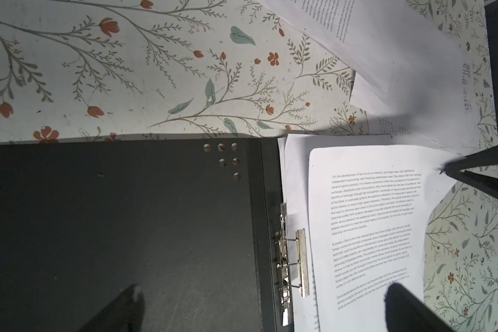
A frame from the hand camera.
Q1. Gust hitting the paper at 376,188 on its centre-facing side: would it move left or right in the photo?
A1. right

Q2. To put the paper at 376,188 at the image centre by sliding the object itself, should it move left or right?
A2. left

